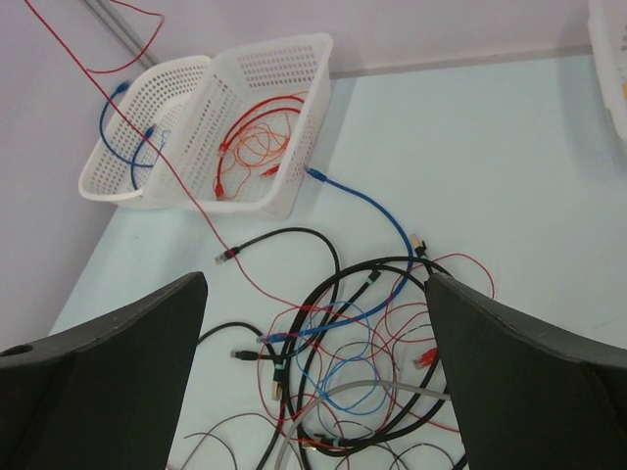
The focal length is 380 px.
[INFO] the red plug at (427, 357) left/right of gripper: Right.
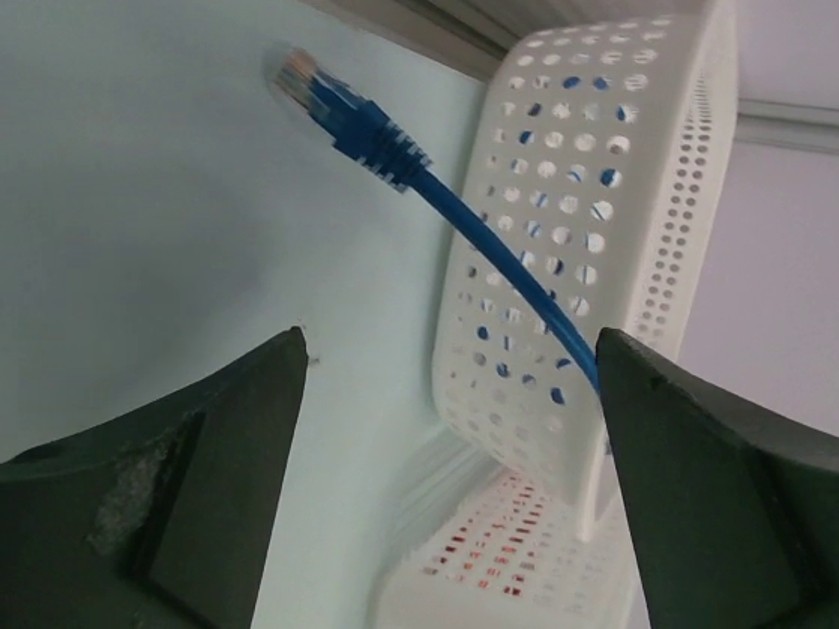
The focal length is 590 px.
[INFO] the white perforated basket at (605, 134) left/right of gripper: Right.
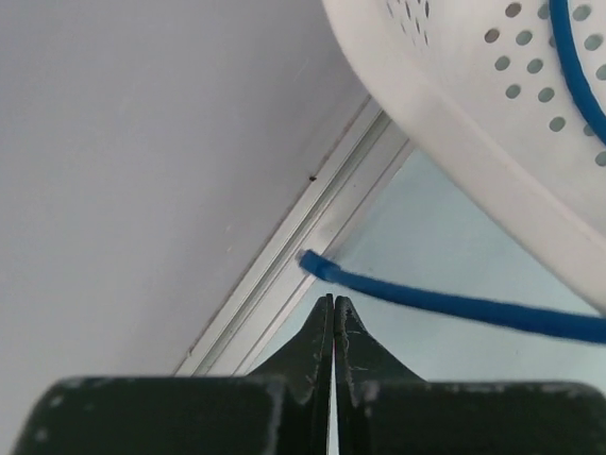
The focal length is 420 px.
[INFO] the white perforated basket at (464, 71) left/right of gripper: Right.
